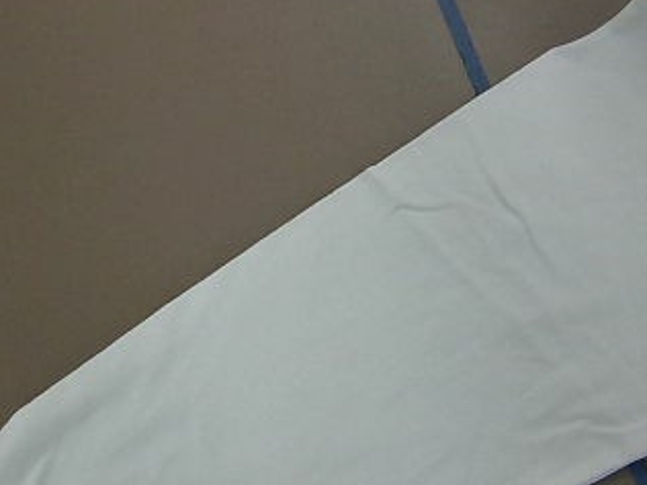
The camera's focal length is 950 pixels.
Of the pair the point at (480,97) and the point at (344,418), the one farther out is the point at (480,97).
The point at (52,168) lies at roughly 47 cm from the camera.
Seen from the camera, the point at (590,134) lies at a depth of 54 cm.
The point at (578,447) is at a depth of 48 cm.
